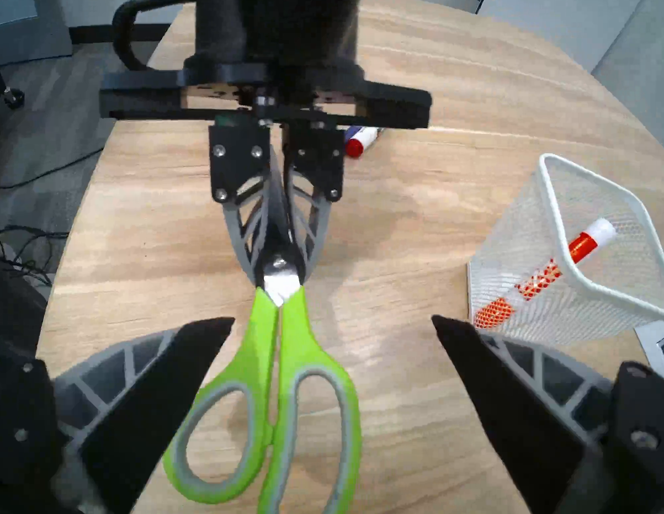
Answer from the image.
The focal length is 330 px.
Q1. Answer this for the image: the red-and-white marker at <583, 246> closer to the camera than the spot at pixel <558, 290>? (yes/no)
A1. no

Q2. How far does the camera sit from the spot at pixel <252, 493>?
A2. 16.0 cm

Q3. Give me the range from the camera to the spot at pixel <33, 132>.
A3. 111.8 cm

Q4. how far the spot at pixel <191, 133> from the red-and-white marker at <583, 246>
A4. 33.0 cm

